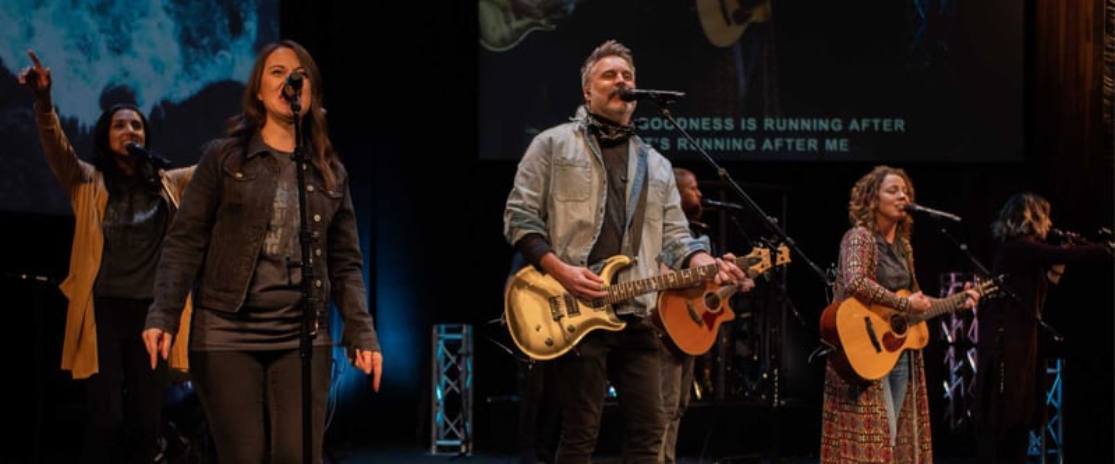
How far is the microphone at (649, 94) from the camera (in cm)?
435.9
